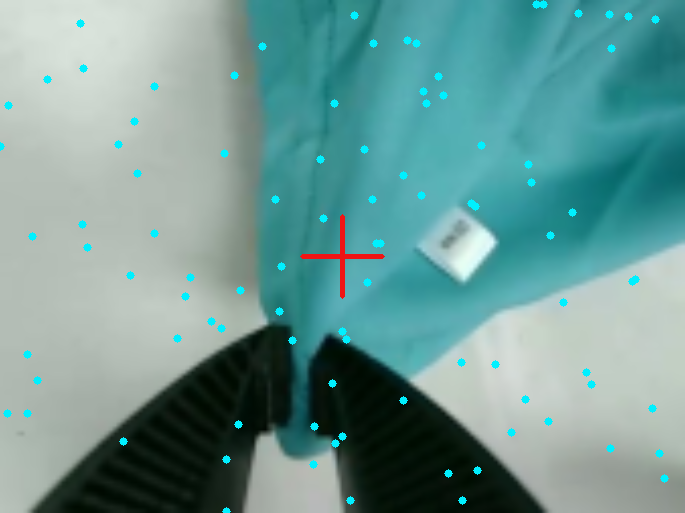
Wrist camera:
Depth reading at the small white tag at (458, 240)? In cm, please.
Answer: 17.0 centimetres
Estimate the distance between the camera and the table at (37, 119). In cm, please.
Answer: 19.3 centimetres
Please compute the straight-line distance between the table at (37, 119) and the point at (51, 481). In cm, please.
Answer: 12.7 centimetres
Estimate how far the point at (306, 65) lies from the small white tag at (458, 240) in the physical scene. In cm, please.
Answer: 5.8 centimetres
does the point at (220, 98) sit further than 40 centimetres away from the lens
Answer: no
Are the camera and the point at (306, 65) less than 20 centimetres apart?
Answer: yes
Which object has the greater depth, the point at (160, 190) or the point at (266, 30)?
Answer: the point at (160, 190)
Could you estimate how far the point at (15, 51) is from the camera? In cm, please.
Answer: 18.7 centimetres
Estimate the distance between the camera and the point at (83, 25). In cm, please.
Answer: 18.2 centimetres
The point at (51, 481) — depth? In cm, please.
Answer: 23.5 centimetres
